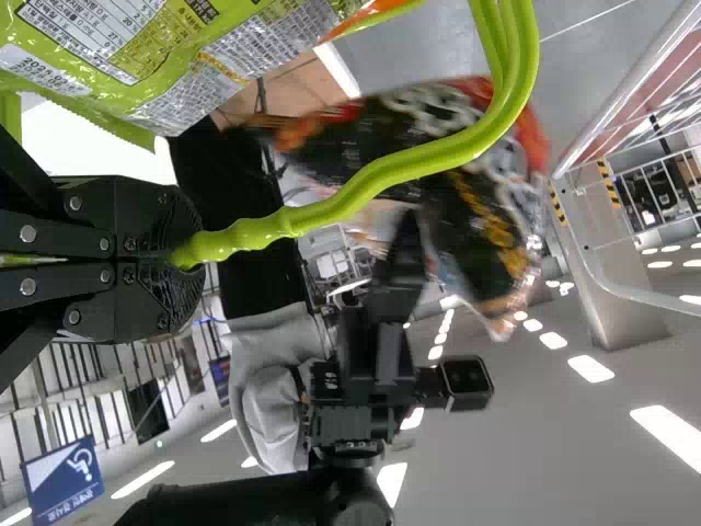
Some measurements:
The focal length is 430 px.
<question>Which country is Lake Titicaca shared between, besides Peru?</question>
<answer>Lake Titicaca is shared between Peru and Bolivia.</answer>
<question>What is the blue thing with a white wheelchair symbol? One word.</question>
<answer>Sign</answer>
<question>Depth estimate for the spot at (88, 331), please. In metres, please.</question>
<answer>0.149 m</answer>
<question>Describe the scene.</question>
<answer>A black gripper at the left holds a bright green, cord-like strap, with a shiny green package above it. Behind it are a blurred, colourful package and another black robot arm. The background is a bright indoor space with ceiling lights, railings and a blue wheelchair sign, seen at a tilted angle.</answer>
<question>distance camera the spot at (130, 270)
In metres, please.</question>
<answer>0.159 m</answer>
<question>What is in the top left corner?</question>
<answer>It is a shiny green plastic package with printed labels on it.</answer>
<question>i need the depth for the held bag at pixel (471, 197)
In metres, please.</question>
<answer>0.219 m</answer>
